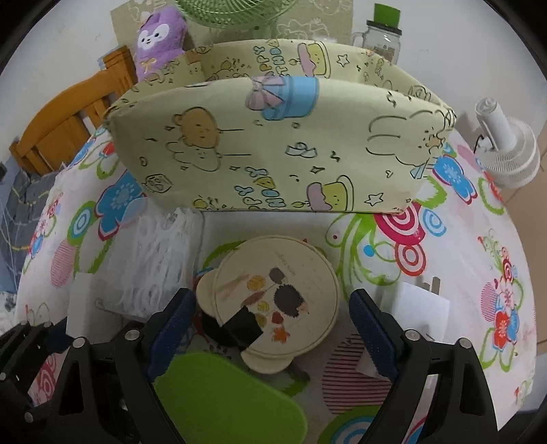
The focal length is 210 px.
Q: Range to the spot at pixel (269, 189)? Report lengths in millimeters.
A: Approximately 127 mm.
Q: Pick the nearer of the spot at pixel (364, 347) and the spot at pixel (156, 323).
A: The spot at pixel (156, 323), by the look of it.
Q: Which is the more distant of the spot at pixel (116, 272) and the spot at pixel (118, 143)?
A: That's the spot at pixel (116, 272).
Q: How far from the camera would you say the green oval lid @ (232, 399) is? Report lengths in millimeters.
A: 89 mm from the camera.
